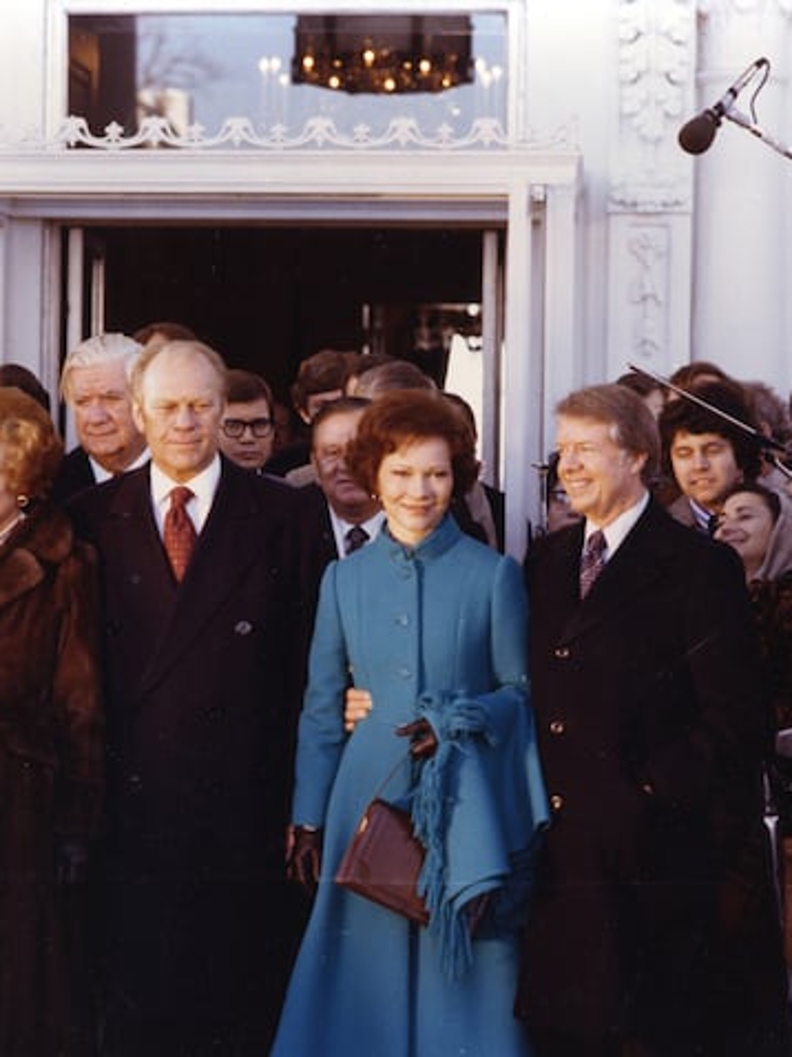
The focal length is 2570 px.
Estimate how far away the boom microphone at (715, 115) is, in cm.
727.0
